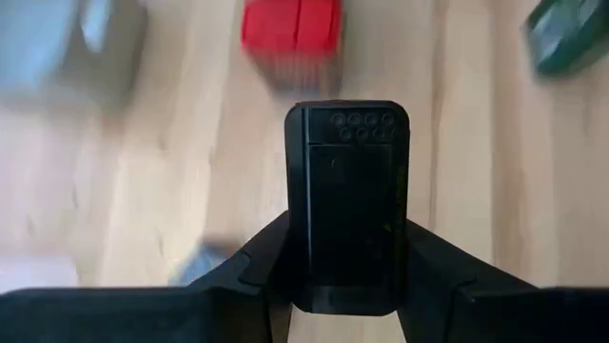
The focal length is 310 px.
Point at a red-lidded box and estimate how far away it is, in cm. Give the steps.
Position in the image: (290, 28)
Opposite edges: (243, 47), (341, 47)
Size in pixels = 341 - 243 = 98 px
Real size: about 6.5 cm
Depth = focal length * real size / size in pixels = 310 * 6.5 / 98 = 20.6 cm
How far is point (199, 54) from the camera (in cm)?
29.7
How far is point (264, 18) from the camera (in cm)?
20.3
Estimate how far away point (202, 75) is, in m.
0.293
